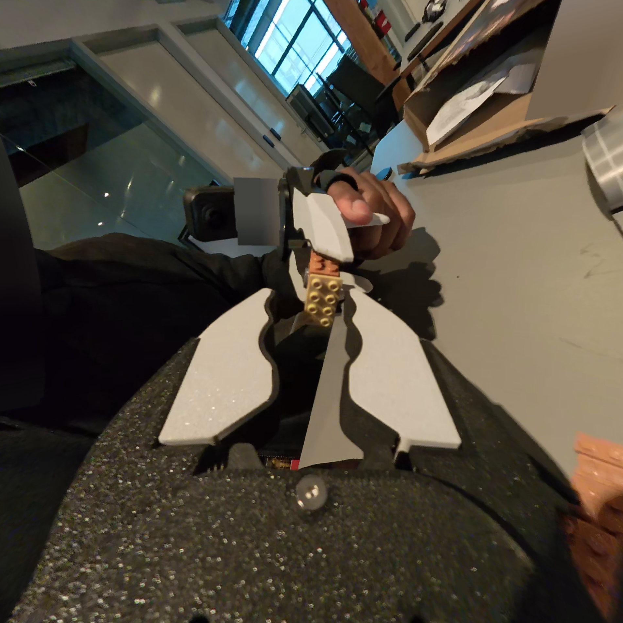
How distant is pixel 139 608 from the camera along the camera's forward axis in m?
0.037

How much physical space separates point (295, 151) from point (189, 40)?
4.911 ft

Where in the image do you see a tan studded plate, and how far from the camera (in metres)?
(321, 299), 0.134 metres

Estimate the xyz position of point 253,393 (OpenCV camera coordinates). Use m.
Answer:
(-0.016, 0.023, 0.073)

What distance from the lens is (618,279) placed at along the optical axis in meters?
0.143

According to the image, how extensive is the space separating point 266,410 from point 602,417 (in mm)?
153

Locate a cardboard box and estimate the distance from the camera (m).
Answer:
(472, 133), 0.347 m

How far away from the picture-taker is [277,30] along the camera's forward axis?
12.135 feet

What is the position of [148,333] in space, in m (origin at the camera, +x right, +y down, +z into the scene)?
(-0.172, 0.024, 0.276)

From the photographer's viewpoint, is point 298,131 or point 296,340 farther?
point 298,131

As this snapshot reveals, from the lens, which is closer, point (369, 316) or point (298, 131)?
point (369, 316)

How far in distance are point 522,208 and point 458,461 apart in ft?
0.807

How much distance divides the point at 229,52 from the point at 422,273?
4438 millimetres

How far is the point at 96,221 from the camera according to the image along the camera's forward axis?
2129 millimetres

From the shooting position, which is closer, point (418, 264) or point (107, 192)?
point (418, 264)

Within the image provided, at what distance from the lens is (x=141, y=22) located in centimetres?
229.5

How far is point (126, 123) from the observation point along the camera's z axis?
2.314 meters

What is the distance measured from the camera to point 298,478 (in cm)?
5.2

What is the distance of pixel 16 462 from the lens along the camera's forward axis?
0.189m
